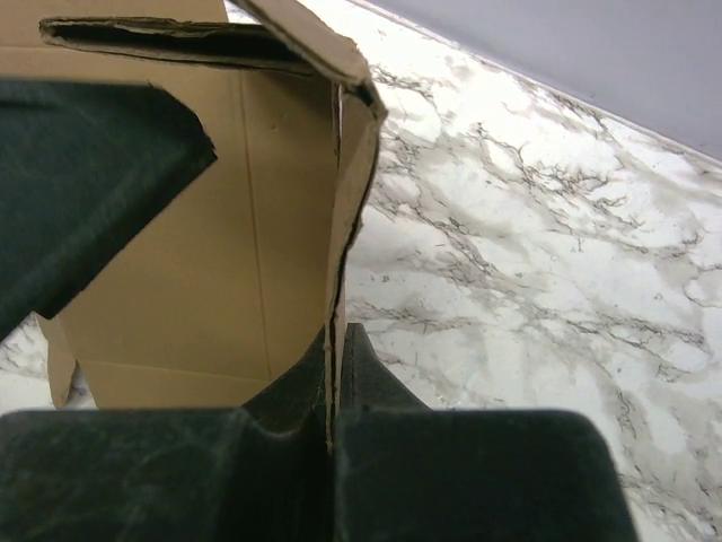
From where the picture was taken, the surface at (650, 165) is about 46.6cm away.
By my estimate, the surface at (601, 19) is 41.8cm from the camera.
In the real scene, the surface at (650, 165) and the surface at (601, 19) are separated by 15.7cm, point to point.
The surface at (694, 157) is at a depth of 46.6cm.
